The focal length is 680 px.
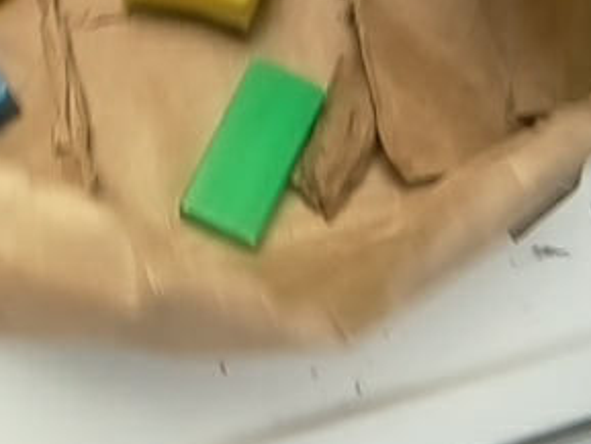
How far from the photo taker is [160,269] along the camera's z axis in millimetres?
117

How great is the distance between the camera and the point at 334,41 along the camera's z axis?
0.265 m

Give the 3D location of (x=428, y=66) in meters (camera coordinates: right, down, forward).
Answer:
(0.048, -0.056, 0.263)

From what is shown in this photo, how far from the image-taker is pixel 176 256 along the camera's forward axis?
0.385 ft

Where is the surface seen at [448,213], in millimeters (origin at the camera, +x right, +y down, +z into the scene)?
(27, -1, 125)

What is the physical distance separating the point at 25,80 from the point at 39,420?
0.123m

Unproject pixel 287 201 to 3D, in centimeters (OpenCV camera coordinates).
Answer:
(-0.3, -0.7, 24.9)

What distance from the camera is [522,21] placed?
271 millimetres

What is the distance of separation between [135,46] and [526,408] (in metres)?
0.193

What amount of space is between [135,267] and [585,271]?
20.2 cm

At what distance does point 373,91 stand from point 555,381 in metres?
0.123

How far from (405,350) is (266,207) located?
7.3 centimetres

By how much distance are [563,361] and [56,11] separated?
224 millimetres

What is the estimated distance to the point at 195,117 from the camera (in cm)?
24.9

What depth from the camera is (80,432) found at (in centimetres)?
22.5

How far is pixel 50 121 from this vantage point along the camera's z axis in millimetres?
235

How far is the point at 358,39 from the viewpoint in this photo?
26.6 centimetres

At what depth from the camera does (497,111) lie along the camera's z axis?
269 mm
